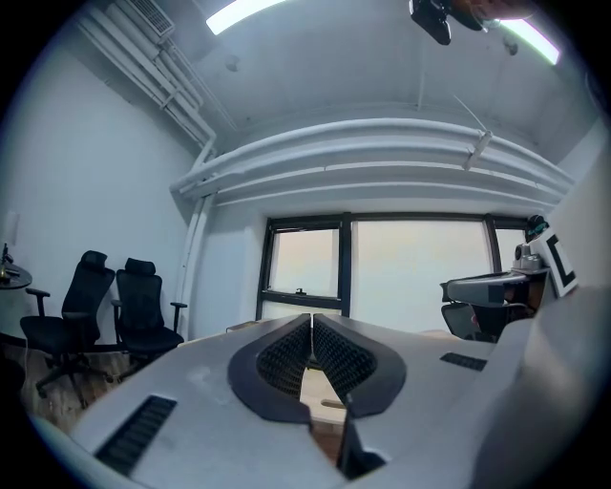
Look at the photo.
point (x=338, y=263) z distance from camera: 1.34m
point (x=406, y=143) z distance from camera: 0.77m
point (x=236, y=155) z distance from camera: 0.97m
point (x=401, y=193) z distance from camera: 1.04m
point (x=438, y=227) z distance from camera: 1.15m
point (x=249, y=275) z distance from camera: 1.34m
